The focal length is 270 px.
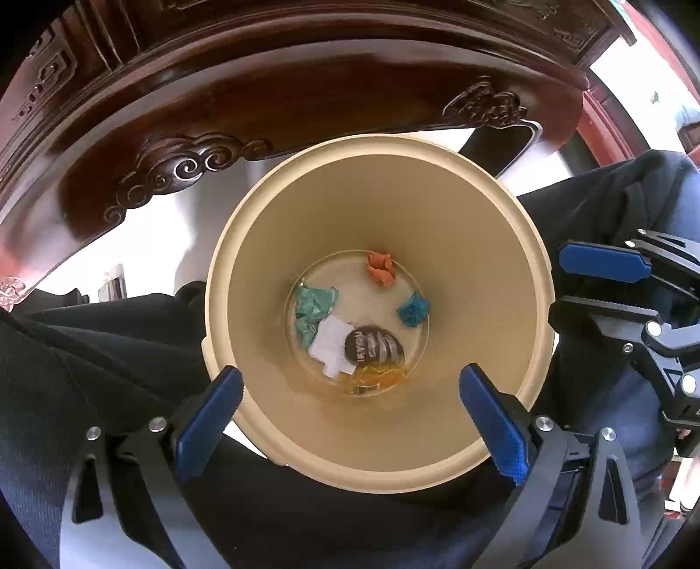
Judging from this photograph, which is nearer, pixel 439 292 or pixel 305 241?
pixel 305 241

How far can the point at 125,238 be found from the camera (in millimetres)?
395

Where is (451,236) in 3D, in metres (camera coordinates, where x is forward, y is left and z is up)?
(0.296, -0.118, 0.065)

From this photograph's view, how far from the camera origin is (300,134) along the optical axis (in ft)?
0.566

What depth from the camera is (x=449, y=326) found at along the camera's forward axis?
355 mm

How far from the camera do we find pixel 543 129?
0.788 feet

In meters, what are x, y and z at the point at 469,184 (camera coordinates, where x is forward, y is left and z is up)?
(0.216, -0.108, 0.098)

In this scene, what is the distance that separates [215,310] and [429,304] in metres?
0.322

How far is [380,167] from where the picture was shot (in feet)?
0.731

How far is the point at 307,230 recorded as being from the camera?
0.963 feet

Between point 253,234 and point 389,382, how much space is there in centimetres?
29.5

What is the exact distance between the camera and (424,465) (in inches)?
6.58

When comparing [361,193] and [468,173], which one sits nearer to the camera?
[468,173]

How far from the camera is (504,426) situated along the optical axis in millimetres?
66

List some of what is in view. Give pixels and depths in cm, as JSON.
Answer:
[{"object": "carved dark wood table", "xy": [271, 100], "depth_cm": 13.8}, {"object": "brown wrapper", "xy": [374, 345], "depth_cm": 38.1}, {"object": "bin", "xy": [494, 245], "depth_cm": 24.5}]

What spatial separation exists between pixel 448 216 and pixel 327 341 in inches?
9.50

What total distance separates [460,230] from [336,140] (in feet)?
0.549

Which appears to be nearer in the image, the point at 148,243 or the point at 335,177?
the point at 335,177
